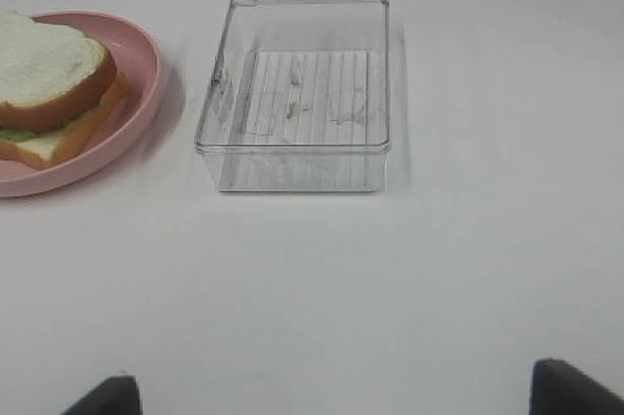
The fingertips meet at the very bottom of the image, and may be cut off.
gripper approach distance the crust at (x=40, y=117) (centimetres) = 37.4
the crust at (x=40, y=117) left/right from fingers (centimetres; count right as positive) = -19.5
